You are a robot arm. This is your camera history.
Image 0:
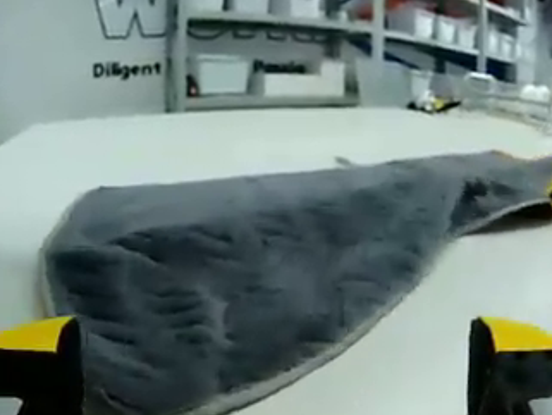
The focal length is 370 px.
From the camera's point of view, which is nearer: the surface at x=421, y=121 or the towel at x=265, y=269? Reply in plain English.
The closer one is the towel at x=265, y=269.

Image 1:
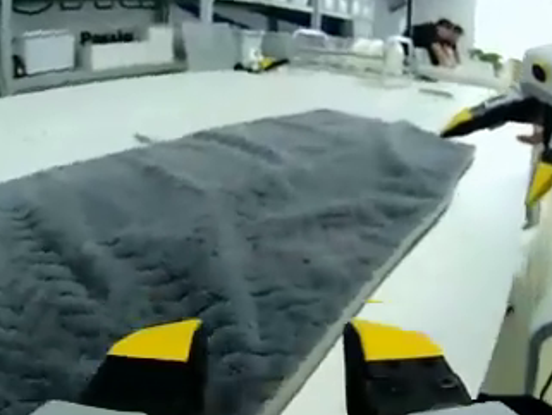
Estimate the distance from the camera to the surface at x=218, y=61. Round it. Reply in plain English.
Close to 2.4 m.

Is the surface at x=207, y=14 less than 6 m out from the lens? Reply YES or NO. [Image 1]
YES

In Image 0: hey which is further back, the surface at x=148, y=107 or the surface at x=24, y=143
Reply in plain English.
Probably the surface at x=148, y=107.

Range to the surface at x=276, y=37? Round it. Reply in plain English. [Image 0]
2.8 m or so.

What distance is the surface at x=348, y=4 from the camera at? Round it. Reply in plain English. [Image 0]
Around 3.0 m.

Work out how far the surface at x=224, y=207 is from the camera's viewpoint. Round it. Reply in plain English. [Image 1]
I'd estimate 0.3 m.

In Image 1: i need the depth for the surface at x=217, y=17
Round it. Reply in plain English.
I'd say 3.3 m.

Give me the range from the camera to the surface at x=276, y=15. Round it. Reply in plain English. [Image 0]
It's roughly 2.2 m from the lens.

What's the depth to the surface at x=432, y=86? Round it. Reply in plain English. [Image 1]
Roughly 1.3 m from the viewpoint.

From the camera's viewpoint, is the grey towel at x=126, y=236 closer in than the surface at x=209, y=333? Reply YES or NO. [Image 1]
NO

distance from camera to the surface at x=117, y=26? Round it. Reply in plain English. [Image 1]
I'd say 2.5 m.

